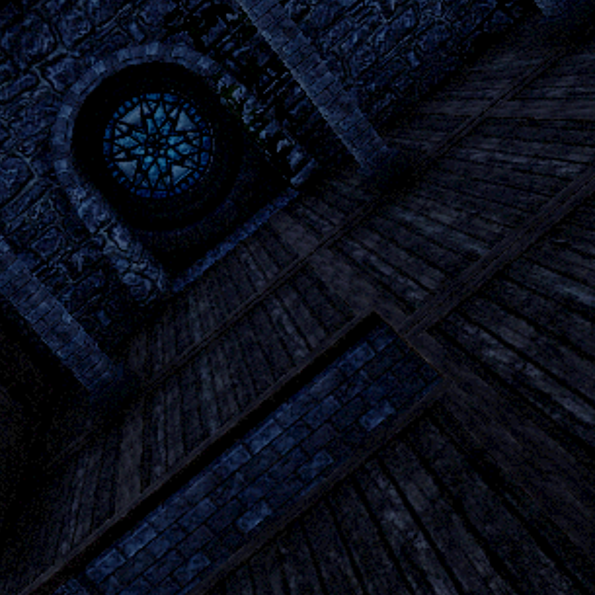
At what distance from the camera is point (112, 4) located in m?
9.25

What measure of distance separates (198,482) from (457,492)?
2.92 metres

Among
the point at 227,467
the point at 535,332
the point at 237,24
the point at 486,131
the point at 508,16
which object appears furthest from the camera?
the point at 508,16

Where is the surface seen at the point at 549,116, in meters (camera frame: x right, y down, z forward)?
(2.75, -2.03, 6.94)

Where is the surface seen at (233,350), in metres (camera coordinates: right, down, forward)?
(-0.79, 0.57, 7.64)

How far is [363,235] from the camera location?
7788mm

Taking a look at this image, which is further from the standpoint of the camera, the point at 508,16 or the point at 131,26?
the point at 508,16

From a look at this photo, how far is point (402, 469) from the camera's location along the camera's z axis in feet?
14.6

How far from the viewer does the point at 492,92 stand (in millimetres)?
8700

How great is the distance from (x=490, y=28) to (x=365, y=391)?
770 centimetres

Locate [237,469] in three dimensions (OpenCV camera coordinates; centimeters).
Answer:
(-60, 154, 626)

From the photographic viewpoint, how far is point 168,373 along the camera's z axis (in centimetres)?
829

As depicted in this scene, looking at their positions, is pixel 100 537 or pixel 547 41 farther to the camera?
pixel 547 41

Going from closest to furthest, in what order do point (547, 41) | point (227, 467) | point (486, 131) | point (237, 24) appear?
point (227, 467) < point (486, 131) < point (547, 41) < point (237, 24)

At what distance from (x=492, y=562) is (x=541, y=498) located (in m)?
0.40

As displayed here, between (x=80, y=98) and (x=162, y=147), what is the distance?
2.03m

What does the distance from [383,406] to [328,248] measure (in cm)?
245

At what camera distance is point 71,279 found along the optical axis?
1049 cm

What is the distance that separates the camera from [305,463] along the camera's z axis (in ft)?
21.0

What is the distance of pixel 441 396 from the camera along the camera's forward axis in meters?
4.66

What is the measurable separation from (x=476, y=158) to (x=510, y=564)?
4948 mm

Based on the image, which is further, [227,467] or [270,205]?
[270,205]

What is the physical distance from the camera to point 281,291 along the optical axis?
8071mm
